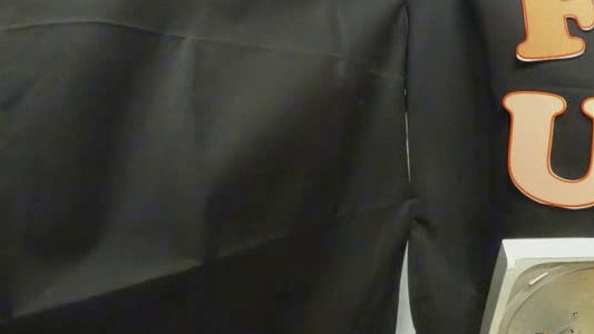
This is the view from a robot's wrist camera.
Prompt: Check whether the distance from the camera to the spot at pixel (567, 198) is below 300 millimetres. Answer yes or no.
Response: no

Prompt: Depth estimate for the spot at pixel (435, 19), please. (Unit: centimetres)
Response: Around 88.6 centimetres.

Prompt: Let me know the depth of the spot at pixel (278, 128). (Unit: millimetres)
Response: The spot at pixel (278, 128) sits about 670 millimetres away.

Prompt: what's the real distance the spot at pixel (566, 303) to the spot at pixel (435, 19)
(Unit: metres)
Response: Roughly 0.902 metres.

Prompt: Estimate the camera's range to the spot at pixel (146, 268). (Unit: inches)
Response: Roughly 19.9 inches.

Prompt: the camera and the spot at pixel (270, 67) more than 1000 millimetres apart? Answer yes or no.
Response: no

